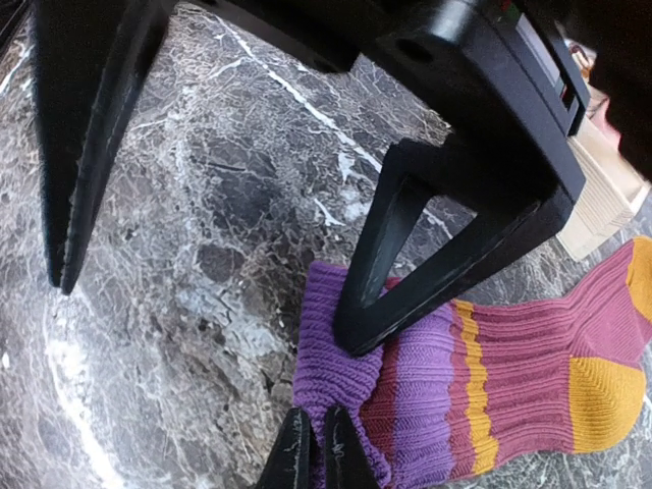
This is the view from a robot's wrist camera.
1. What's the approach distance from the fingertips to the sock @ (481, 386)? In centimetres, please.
1.9 cm
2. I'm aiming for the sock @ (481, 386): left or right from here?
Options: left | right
right
